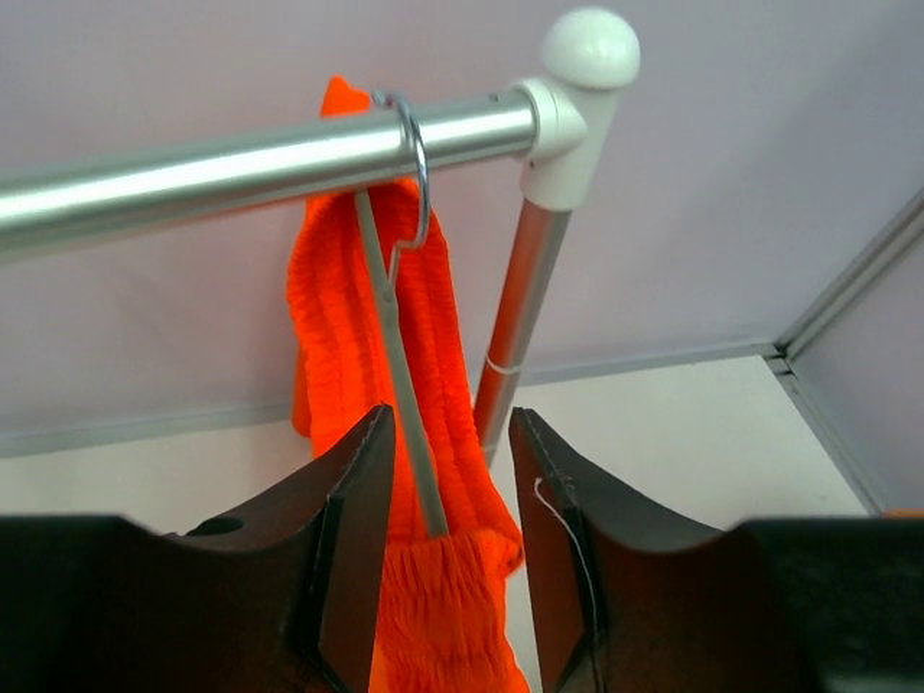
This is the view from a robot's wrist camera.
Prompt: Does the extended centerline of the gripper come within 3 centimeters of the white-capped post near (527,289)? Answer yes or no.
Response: no

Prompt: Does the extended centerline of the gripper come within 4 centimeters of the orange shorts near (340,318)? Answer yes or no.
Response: no

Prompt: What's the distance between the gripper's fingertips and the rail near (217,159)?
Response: about 9 centimeters

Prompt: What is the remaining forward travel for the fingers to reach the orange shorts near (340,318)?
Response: about 11 centimeters

